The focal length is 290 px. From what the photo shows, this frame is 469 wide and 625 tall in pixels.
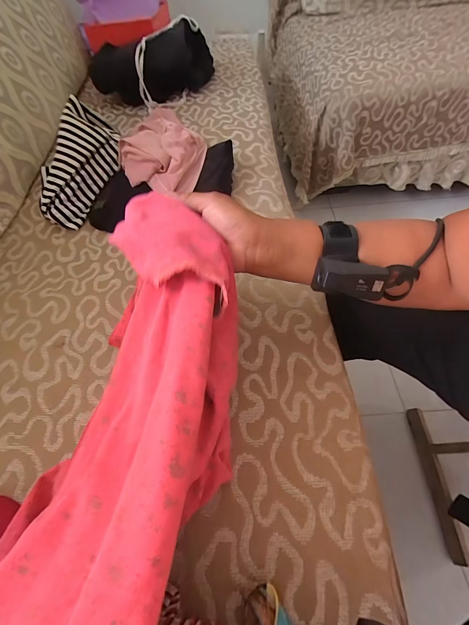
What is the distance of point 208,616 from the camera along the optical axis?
0.247 meters

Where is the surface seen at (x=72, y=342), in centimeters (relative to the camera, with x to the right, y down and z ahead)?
(-23.1, 4.3, 40.7)

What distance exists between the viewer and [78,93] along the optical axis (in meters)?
0.826

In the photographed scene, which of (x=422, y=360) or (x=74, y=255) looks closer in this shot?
(x=422, y=360)

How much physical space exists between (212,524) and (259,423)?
0.106 m

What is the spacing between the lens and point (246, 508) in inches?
11.32

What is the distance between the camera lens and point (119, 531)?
149 mm

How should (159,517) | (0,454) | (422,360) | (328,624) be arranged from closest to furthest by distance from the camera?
(159,517) < (328,624) < (0,454) < (422,360)

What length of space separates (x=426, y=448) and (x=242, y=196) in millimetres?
697

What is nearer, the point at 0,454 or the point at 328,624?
the point at 328,624

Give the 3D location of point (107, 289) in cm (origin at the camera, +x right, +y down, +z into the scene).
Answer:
(-20.4, -3.8, 46.0)

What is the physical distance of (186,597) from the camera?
0.255 metres

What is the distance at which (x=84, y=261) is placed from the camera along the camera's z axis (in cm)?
51.0

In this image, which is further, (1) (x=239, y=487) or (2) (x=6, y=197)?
(2) (x=6, y=197)

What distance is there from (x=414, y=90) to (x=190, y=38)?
1.978 feet

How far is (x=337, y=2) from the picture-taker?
92.0 cm

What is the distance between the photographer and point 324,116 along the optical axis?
0.834m

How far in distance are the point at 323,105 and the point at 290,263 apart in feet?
2.565

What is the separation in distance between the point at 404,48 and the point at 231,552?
4.057 ft

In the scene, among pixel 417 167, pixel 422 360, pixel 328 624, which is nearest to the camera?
pixel 328 624

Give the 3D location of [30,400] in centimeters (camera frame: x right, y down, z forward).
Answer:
(-26.0, 11.3, 36.5)

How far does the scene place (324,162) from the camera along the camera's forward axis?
93.4cm

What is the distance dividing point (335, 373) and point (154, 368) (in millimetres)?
239
